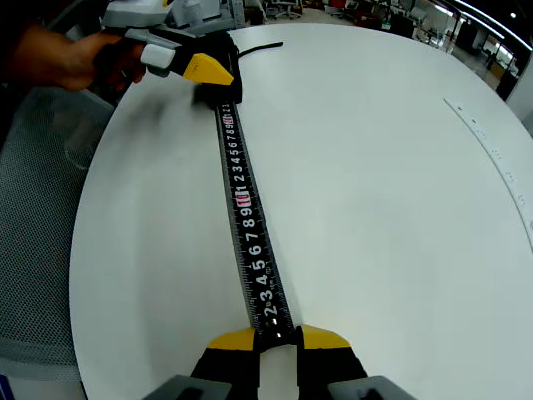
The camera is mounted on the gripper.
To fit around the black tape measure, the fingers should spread two centimetres.
